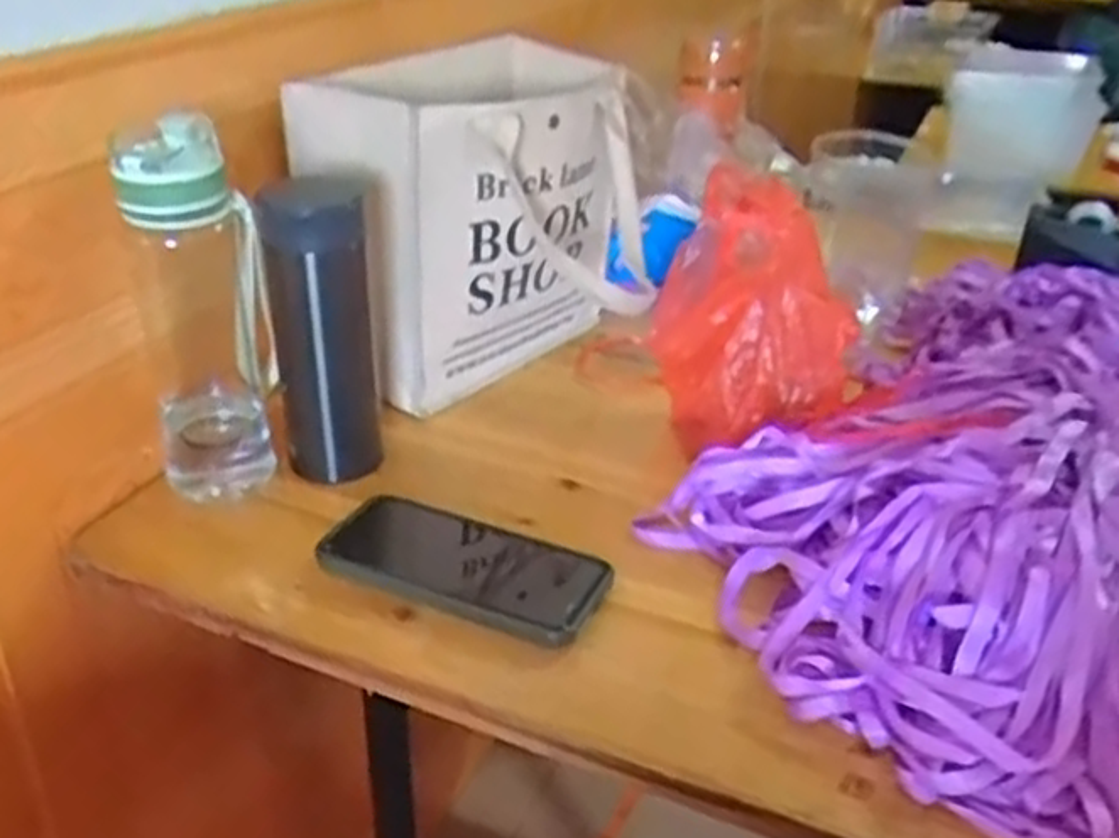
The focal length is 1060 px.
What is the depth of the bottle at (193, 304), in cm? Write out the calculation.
Edges: (164, 113), (236, 496)
Actual size: about 23.5 cm
Size in pixels = sqrt((236 - 164)^2 + (496 - 113)^2) = 390 px
Distance = focal length * actual size / size in pixels = 1060 * 23.5 / 390 = 63.9 cm
